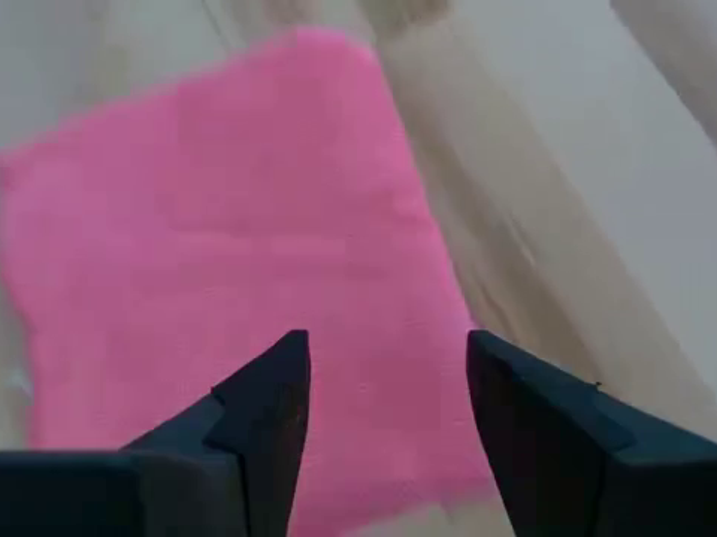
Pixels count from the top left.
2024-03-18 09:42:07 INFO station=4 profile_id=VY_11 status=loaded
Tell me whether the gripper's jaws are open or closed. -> The jaws are open, with a wide gap between them.
Work out how far pixel column 232, row 300 is from the camera's viewpoint. Tell me briefly. -> 151 mm or so.
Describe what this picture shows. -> A bright pink cloth lies on a pale wood-grained surface, with two dark gripper fingers in front of it at the bottom of the view.
Estimate the true distance between pixel column 232, row 300 and the cloth at column 211, row 255. Tell me briefly. -> That's roughly 16 mm.
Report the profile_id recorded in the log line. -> The profile_id is VY_11.
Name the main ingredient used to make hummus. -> Chickpeas
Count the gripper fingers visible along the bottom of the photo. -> Two fingers
